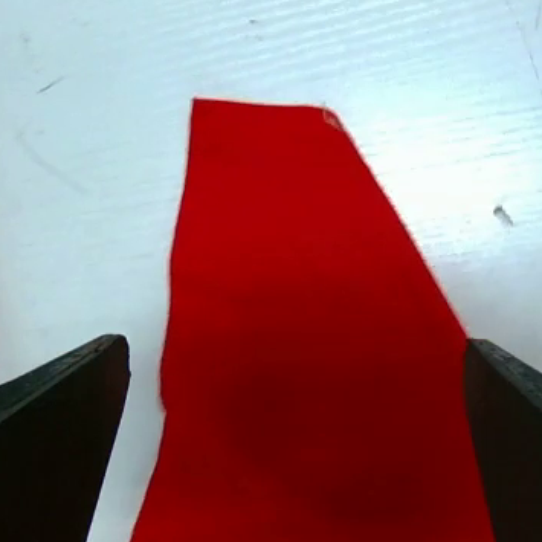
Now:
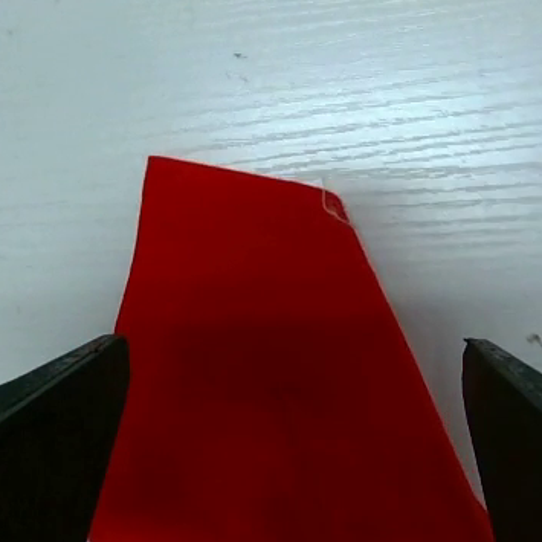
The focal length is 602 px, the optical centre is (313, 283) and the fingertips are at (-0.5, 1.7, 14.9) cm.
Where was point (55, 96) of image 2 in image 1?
[120, 66]
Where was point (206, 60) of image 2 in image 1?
[229, 27]
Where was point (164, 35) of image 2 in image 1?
[197, 13]
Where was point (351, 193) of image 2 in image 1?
[345, 109]
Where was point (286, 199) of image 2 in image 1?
[297, 120]
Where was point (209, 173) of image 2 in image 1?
[239, 108]
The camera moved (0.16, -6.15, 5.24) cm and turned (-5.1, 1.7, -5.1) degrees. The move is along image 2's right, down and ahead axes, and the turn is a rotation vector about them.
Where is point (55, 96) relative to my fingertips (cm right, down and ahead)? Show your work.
Match in image 1: (120, 66)
Lens distortion: small
Corrected for the turn = (120, 66) rotated by (5.1, -1.7, 5.1) degrees = (116, -17)
Disparity in y = -17 - 96 = -113 px
Pixels from centre = -17 - 283 = -300 px
Depth = (focal length × move down - pixels from centre × move ahead) / disparity = (602 × (-6.15) - (-300) × 5.24) / (-113) = (-3702.3 - (-1572)) / (-113) = -2130.3 / (-113) = 18.9 cm
Right of the camera = (x - centre x) × depth / focal length = (55 - 313) × 18.9 / 602 = -8.1 cm
Down from the camera = (y - centre y) × depth / focal length = (96 - 283) × 18.9 / 602 = -5.9 cm
From the fingertips = (right, down, depth) - fingertips = (-8.1, -5.9, 18.9) - (-0.5, 1.7, 14.9) = (-7.6, -7.6, 4.0) cm
Between the fingers? no
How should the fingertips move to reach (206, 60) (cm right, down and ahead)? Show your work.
Match in image 1: (229, 27)
Lens distortion: small
Corrected for the turn = (229, 27) rotated by (5.1, -1.7, 5.1) degrees = (233, -48)
Disparity in y = -48 - 60 = -108 px
Pixels from centre = -48 - 283 = -331 px
Depth = (focal length × move down - pixels from centre × move ahead) / disparity = (602 × (-6.15) - (-331) × 5.24) / (-108) = (-3702.3 - (-1734.44)) / (-108) = -1967.86 / (-108) = 18.2 cm
Right of the camera = (x - centre x) × depth / focal length = (206 - 313) × 18.2 / 602 = -3.2 cm
Down from the camera = (y - centre y) × depth / focal length = (60 - 283) × 18.2 / 602 = -6.7 cm
From the fingertips = (right, down, depth) - fingertips = (-3.2, -6.7, 18.2) - (-0.5, 1.7, 14.9) = (-2.7, -8.4, 3.3) cm
Between the fingers? no
